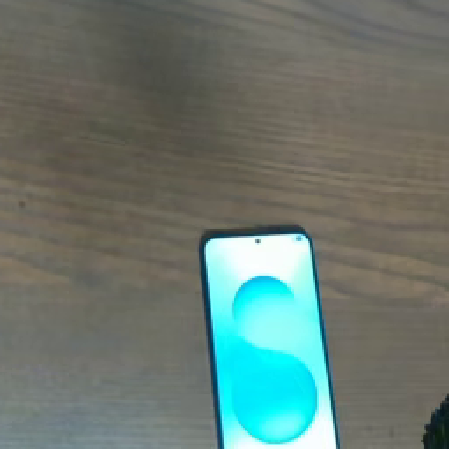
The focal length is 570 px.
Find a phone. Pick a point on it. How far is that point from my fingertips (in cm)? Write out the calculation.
Where the fingertips would meet: pixel (180, 434), depth ~ 9.5 cm
Phone: pixel (273, 395), depth ~ 34.9 cm
Ahead = object depth - fingertip depth = 34.9 - 9.5 = 25.4 cm
Right of the fingertips ~ 5.4 cm
Down from the fingertips ~ 6.6 cm
Total distance = sqrt(ahead**2 + right**2 + down**2) = sqrt(25.4**2 + 5.4**2 + 6.6**2) = 26.8 cm
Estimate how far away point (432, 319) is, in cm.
39.5
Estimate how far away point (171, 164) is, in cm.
37.6
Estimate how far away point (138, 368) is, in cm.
34.2
